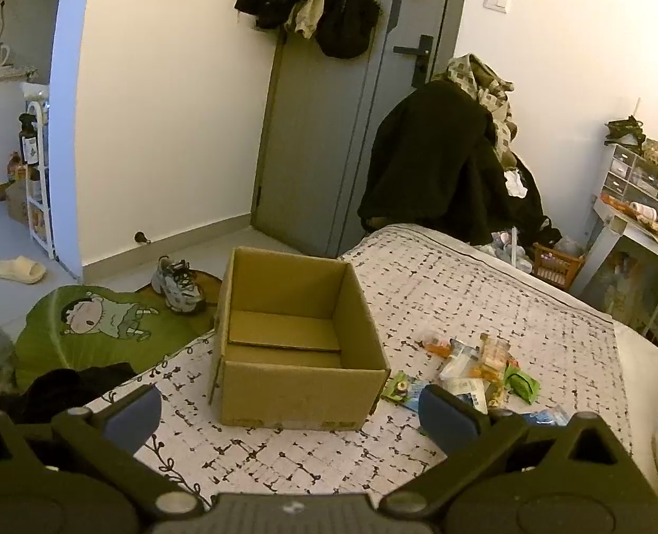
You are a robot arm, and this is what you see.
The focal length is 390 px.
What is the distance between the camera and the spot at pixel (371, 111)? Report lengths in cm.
Approximately 139.8 cm.
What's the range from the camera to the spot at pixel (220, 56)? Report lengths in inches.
Estimated at 50.5 in.
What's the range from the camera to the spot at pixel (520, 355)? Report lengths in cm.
Maybe 54.5 cm.
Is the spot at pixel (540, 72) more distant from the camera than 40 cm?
Yes.
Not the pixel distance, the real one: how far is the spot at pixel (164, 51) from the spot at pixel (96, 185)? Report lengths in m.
That's roughly 0.500 m.
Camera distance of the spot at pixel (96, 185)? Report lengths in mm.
Roughly 1088 mm from the viewpoint.
